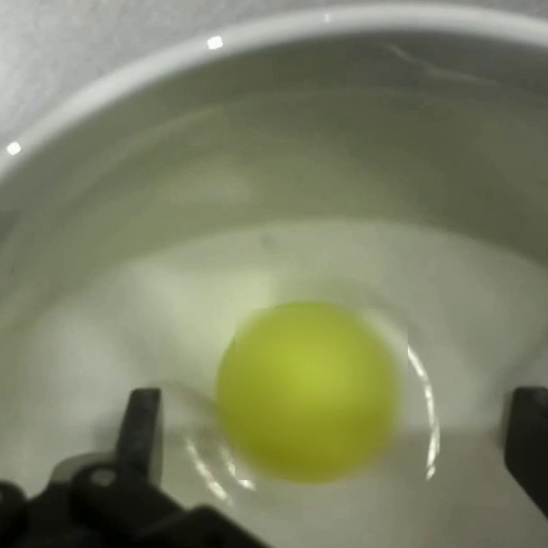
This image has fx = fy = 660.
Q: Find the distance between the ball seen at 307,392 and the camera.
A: About 14.5 centimeters
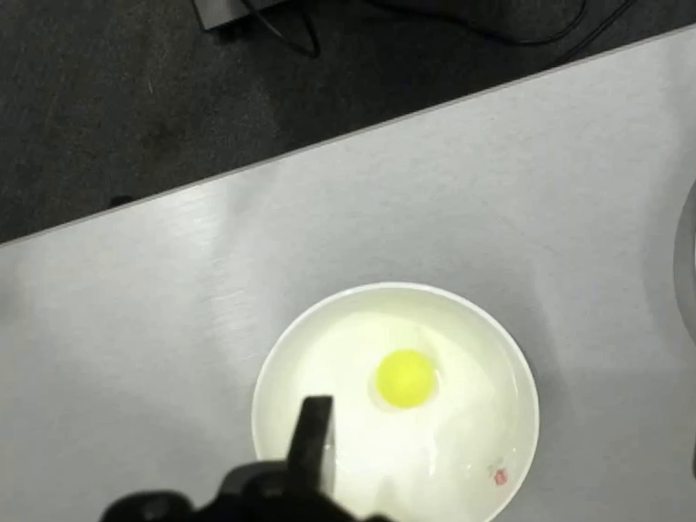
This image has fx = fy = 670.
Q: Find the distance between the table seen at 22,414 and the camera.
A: About 49.7 centimeters
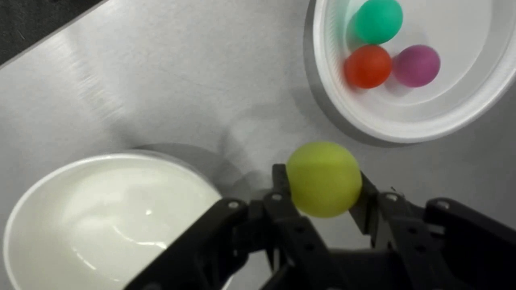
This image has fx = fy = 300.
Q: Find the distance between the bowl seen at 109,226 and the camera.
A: About 29.0 centimeters
